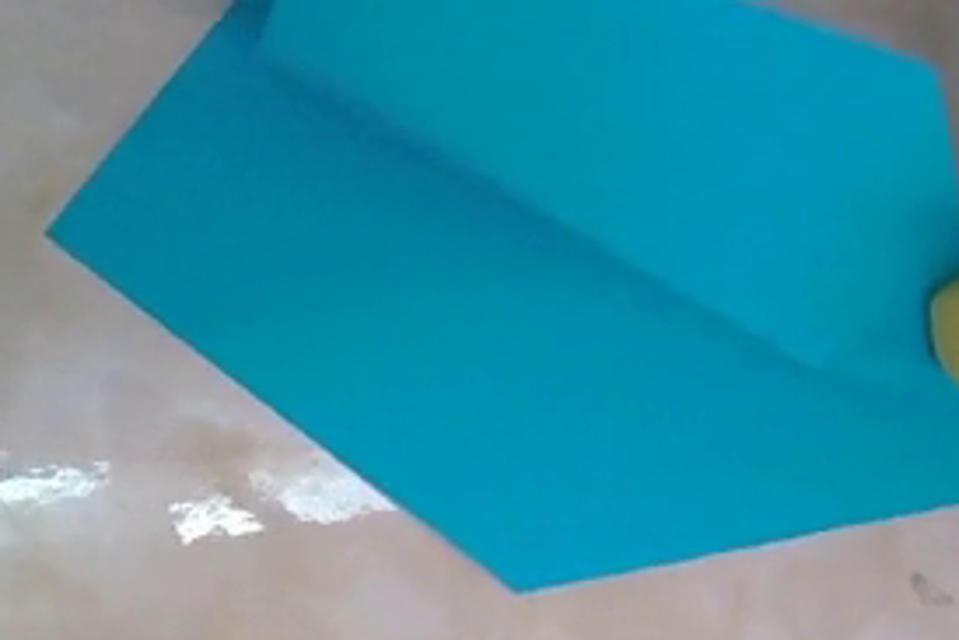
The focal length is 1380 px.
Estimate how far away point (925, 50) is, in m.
0.292
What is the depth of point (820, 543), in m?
0.259
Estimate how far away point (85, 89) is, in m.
0.190
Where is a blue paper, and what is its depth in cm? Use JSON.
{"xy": [547, 337], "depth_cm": 21.3}
